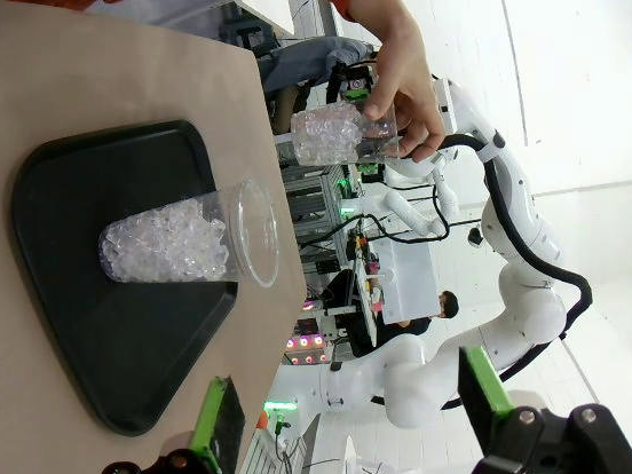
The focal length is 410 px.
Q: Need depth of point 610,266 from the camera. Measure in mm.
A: ~3486 millimetres.
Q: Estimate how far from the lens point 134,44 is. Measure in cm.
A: ~41.4 centimetres.
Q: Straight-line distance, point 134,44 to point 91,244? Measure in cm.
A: ~24.4 centimetres.
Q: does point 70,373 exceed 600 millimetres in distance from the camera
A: No.
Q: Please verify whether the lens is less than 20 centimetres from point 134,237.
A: No.
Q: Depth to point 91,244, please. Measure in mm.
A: ~332 millimetres.
